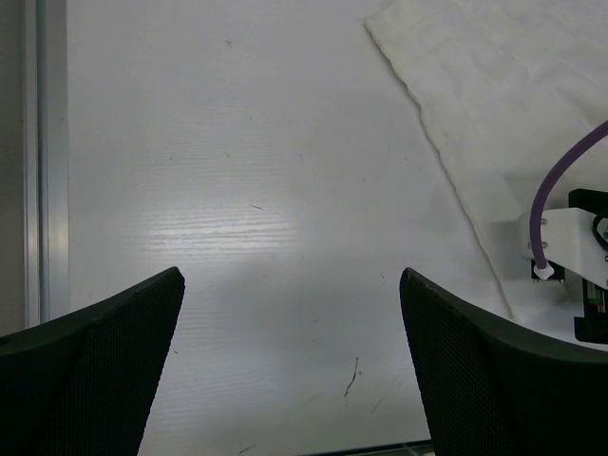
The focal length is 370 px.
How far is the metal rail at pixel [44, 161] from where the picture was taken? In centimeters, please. 35.4 cm
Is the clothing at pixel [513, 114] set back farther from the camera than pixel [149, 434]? yes
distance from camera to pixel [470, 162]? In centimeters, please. 40.4 cm
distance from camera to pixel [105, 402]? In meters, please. 0.091 m
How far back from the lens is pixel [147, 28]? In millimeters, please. 374 mm
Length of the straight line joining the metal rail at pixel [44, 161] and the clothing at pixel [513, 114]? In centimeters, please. 49.2 cm
